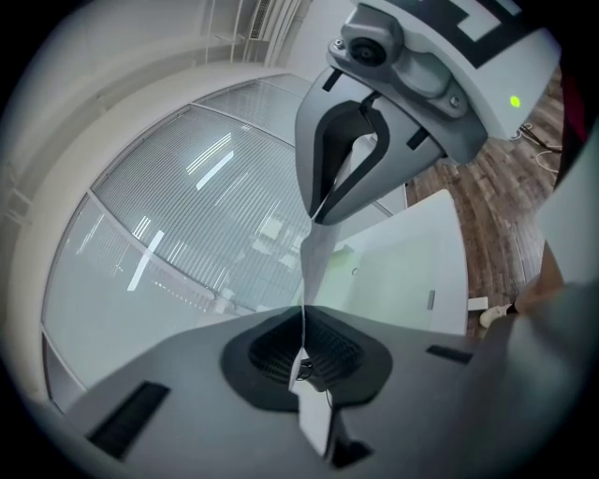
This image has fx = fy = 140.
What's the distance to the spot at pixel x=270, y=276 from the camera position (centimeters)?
About 54.5 cm from the camera.
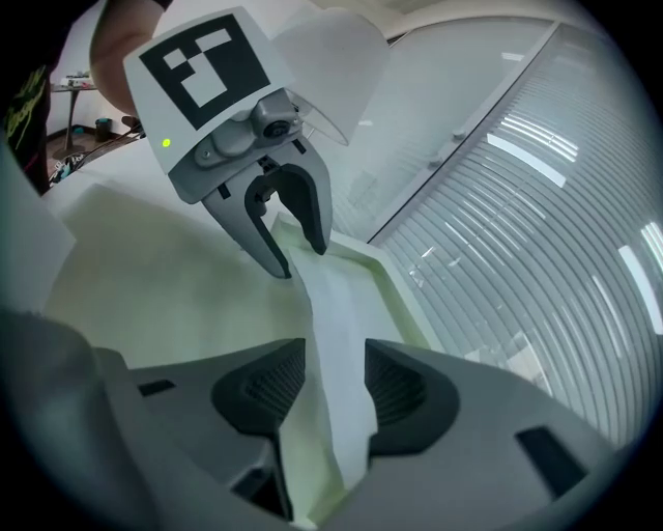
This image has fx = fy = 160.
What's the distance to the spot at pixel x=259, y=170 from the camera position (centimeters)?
About 9.5 cm from the camera.
